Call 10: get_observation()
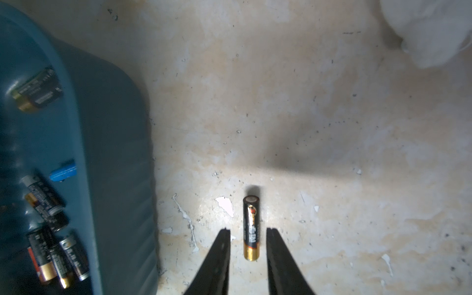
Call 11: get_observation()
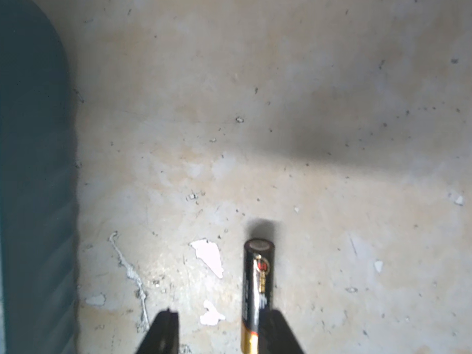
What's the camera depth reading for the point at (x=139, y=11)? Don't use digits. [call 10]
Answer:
thirteen centimetres
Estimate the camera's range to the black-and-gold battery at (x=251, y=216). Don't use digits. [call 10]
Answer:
thirteen centimetres
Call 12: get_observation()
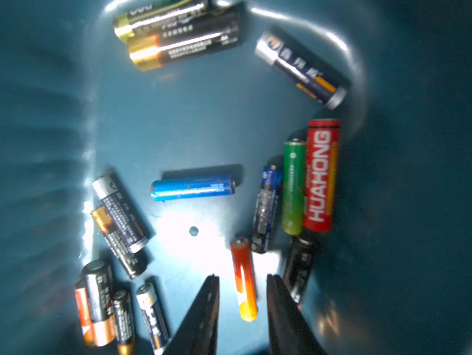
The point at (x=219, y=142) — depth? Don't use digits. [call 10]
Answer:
fourteen centimetres
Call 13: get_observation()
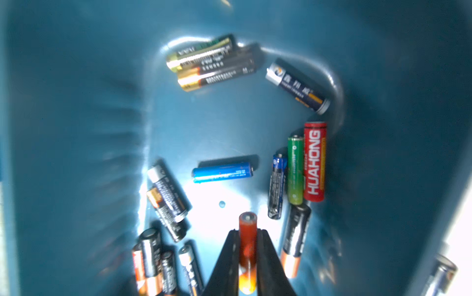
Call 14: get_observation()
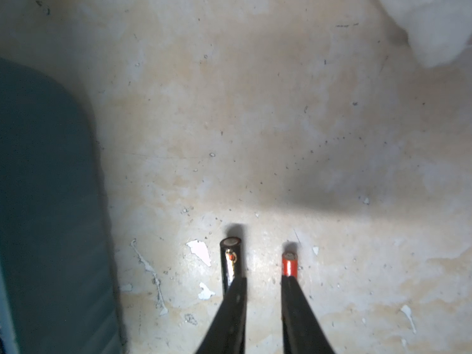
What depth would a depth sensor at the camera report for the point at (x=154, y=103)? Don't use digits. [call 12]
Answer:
ten centimetres
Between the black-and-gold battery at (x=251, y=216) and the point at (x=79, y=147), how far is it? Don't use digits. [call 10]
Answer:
eleven centimetres
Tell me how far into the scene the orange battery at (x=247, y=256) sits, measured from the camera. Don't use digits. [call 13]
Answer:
nine centimetres
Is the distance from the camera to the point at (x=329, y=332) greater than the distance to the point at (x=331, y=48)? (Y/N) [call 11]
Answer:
Y
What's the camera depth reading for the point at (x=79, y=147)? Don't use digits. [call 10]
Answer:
eight centimetres
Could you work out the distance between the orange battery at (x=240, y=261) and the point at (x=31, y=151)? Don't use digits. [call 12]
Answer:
eleven centimetres
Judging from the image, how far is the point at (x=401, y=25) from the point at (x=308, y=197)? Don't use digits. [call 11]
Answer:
eight centimetres
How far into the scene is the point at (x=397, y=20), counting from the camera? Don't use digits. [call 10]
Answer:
ten centimetres
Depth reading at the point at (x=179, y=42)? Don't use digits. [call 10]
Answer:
thirteen centimetres
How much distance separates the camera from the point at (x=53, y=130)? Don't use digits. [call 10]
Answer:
fifteen centimetres
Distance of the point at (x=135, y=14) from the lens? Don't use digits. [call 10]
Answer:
thirteen centimetres
